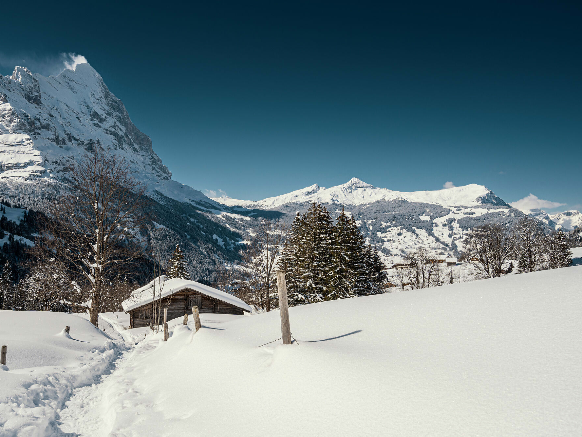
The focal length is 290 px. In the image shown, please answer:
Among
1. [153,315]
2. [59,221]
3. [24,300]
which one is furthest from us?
[24,300]

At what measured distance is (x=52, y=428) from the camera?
5.18 m

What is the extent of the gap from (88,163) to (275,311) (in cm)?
1345

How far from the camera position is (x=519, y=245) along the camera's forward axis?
43510 mm

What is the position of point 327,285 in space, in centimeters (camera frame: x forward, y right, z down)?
(2762, 342, 630)

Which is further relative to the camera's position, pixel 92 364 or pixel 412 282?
pixel 412 282

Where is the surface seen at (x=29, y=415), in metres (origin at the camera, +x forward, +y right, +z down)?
(5.16, -4.88, 3.68)

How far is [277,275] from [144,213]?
46.1 ft

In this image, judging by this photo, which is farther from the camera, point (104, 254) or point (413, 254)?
point (413, 254)

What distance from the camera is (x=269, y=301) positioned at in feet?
88.8

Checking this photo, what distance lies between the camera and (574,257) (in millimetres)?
55420

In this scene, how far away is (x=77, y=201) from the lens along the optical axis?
51.7ft

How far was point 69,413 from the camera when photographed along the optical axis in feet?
20.1

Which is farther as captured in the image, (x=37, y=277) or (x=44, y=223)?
(x=37, y=277)

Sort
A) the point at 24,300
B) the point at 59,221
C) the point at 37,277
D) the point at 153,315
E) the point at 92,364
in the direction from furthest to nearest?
the point at 24,300 > the point at 37,277 > the point at 153,315 > the point at 59,221 > the point at 92,364

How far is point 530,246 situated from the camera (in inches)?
1669

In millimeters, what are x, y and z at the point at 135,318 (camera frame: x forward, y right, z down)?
(28941, -15957, 10301)

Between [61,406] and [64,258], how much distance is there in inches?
548

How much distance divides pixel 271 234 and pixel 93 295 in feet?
52.6

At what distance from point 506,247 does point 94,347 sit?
46.3 metres

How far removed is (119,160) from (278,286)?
59.4 ft

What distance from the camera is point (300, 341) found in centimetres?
710

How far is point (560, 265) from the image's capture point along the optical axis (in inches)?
1730
